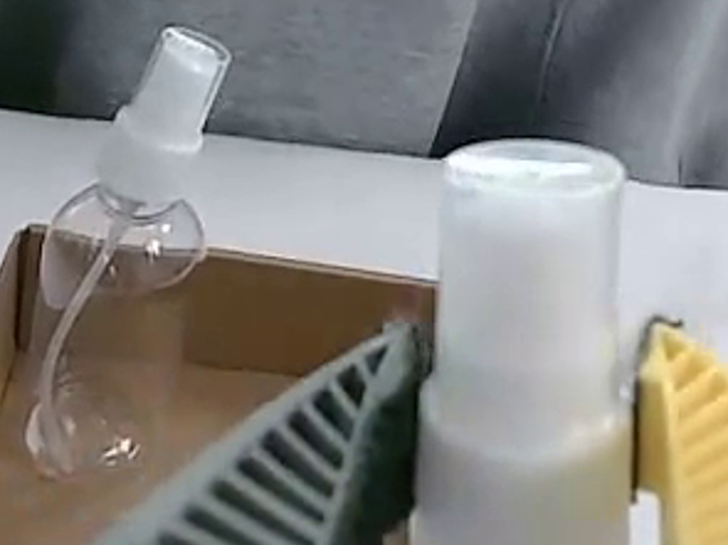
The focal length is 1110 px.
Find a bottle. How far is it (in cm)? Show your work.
Pixel: (122, 237)
Edges: (48, 236), (192, 271)
Span in the image = √((192 − 48)² + (271 − 236)²) = 148 px
Actual span ≈ 4.1 cm
Depth = focal length × actual span / span in the image = 1110 × 4.1 / 148 = 30.8 cm
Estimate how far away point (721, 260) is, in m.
0.518
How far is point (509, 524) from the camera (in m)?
0.112
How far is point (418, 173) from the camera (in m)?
0.529
